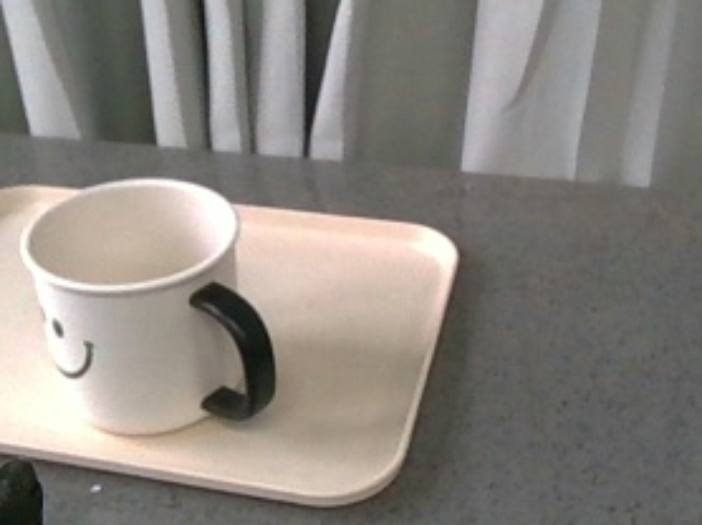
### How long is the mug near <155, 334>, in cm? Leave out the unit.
11.8

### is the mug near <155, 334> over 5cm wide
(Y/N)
Y

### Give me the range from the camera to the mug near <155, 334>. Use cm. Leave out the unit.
41.7

